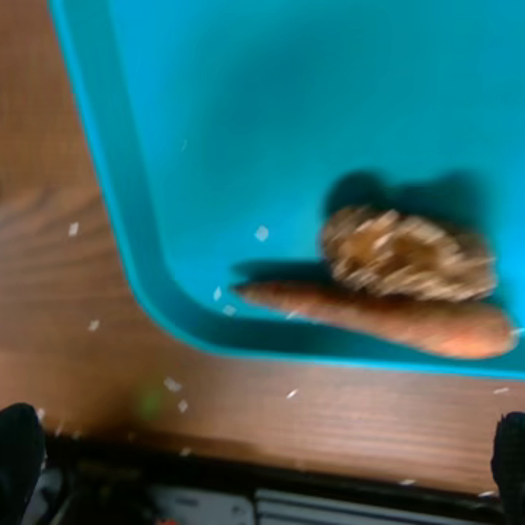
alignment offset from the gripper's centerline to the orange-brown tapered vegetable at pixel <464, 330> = 8.0 centimeters to the right and 3.7 centimeters down
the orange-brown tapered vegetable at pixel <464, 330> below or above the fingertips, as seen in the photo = above
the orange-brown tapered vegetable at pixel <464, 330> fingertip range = 12.7 centimeters
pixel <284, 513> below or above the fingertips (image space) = below
